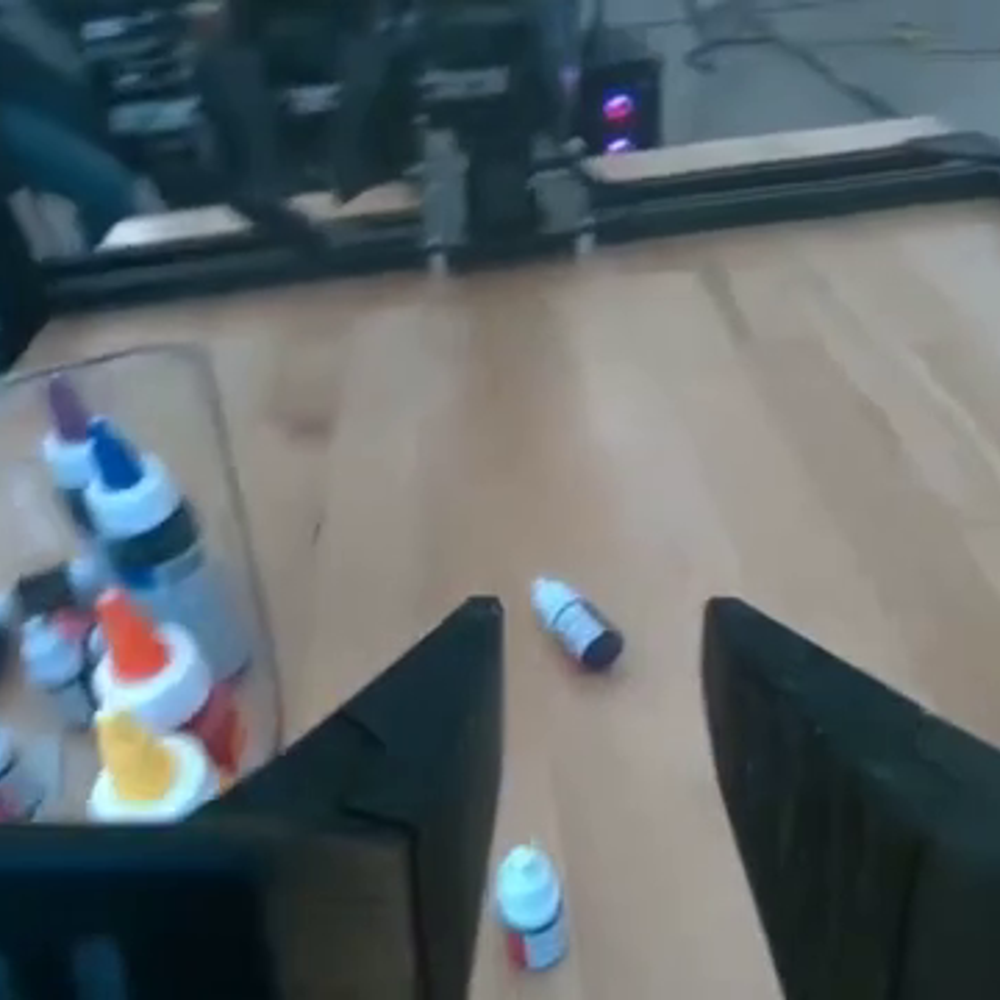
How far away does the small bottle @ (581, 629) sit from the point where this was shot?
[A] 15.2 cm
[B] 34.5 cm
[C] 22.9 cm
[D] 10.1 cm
[B] 34.5 cm
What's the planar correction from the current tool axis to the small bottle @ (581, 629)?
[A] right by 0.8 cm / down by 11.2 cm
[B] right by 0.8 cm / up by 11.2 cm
[A] right by 0.8 cm / down by 11.2 cm
